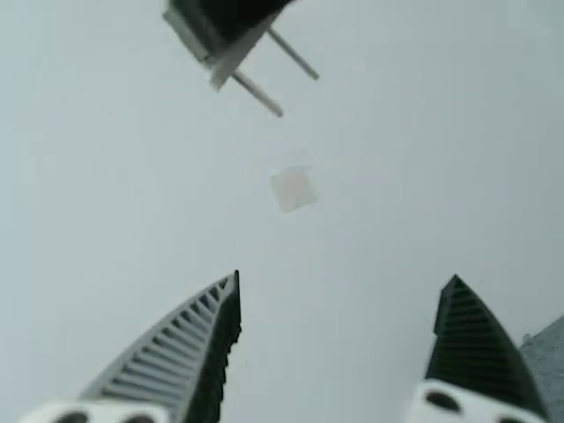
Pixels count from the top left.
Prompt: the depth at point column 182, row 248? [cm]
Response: roughly 50.7 cm

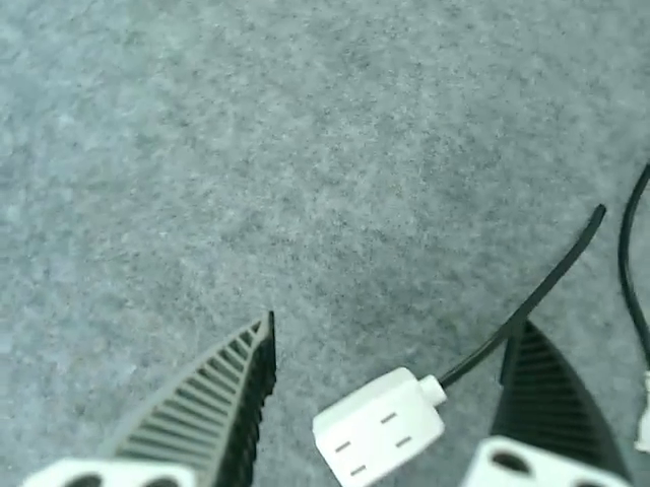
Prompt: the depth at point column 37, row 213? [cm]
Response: roughly 19.7 cm

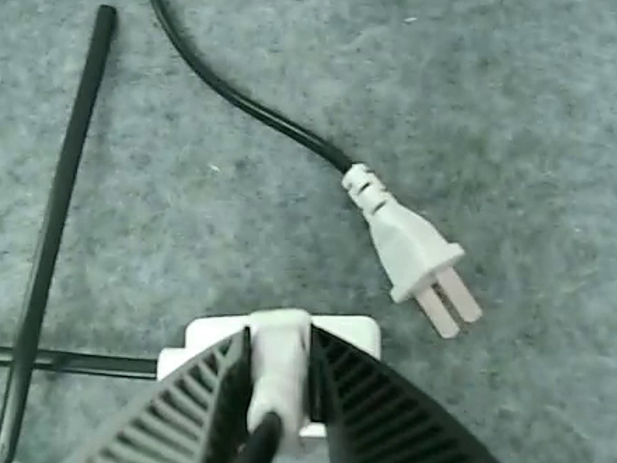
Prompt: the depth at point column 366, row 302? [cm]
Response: roughly 18.1 cm

